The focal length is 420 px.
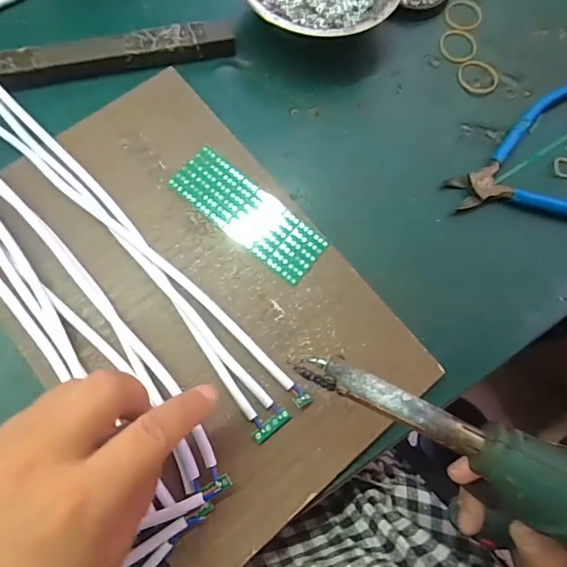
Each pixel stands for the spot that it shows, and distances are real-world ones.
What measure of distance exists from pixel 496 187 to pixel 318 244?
14.2 centimetres

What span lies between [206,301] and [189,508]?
0.400ft

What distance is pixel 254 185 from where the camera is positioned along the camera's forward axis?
30.2 cm

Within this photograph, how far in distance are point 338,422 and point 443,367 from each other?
0.079 meters

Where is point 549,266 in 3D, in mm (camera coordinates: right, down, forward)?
(193, -12, 307)

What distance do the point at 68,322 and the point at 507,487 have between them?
258 mm

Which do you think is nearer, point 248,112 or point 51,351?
point 51,351

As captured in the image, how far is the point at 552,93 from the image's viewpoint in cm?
33.6

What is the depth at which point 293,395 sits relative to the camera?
266mm

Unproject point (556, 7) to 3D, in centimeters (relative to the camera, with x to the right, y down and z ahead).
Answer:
(23.6, -23.9, 36.6)

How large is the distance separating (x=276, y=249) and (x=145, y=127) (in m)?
0.133

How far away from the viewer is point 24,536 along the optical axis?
15.3 cm

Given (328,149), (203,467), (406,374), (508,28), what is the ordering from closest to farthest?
1. (203,467)
2. (406,374)
3. (328,149)
4. (508,28)

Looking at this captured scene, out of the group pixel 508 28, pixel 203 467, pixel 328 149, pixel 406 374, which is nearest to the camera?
pixel 203 467

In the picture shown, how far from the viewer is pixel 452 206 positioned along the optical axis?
1.035ft

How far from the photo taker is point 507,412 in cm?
98.6

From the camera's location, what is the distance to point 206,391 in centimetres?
21.1

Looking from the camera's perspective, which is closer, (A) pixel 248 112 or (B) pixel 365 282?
(B) pixel 365 282

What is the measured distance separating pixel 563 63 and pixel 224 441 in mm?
398

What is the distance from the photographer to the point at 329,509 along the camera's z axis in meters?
0.326

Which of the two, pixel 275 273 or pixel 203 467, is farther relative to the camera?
pixel 275 273

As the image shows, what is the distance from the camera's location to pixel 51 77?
31.5cm

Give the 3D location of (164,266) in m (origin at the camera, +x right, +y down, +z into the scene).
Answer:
(-0.078, -0.011, 0.278)
